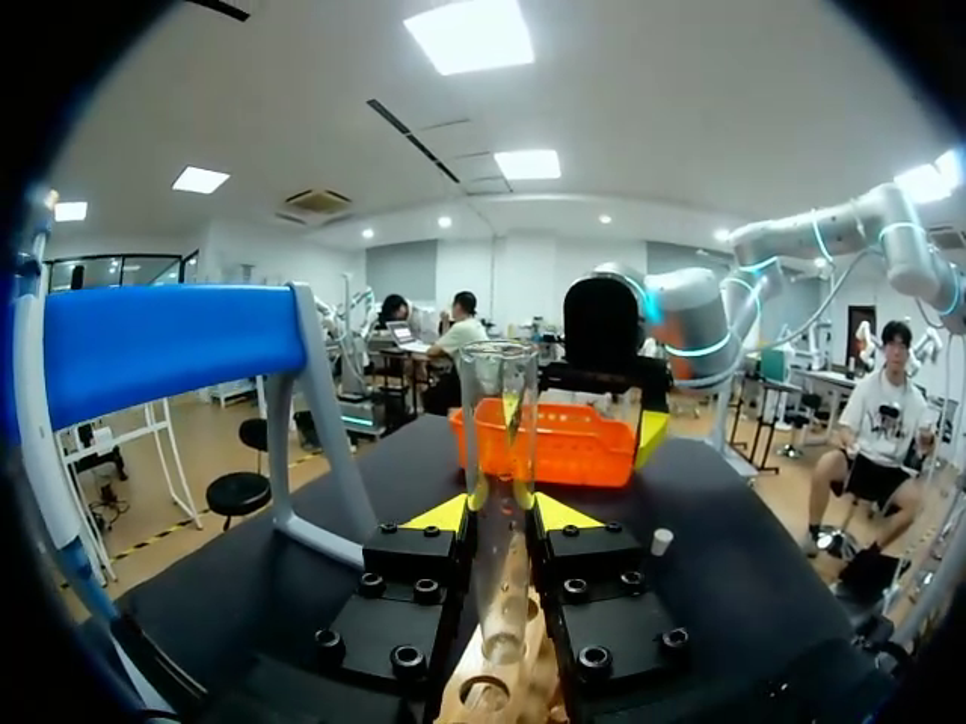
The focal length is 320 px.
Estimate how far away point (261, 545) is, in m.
0.249
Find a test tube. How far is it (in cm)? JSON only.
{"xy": [498, 370], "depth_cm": 8.3}
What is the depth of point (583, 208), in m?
3.688
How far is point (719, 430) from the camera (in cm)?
199.5
